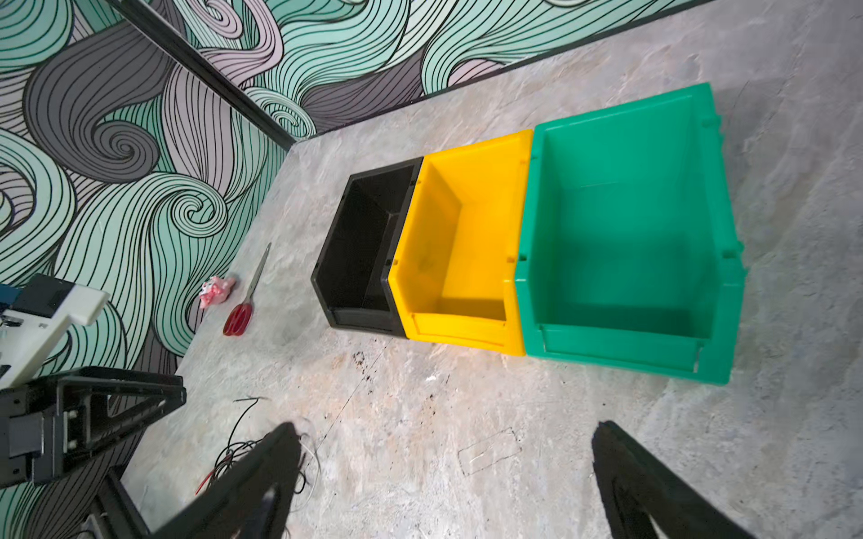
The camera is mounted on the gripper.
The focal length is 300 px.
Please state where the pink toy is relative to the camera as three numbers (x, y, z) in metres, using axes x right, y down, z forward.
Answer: (-0.431, 0.039, 0.575)
